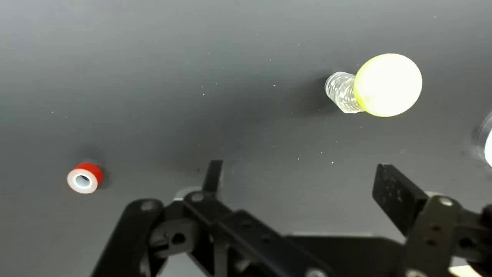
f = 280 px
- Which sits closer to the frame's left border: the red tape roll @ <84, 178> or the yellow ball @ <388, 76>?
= the red tape roll
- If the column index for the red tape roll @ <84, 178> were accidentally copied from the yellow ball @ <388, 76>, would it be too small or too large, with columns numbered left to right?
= too large
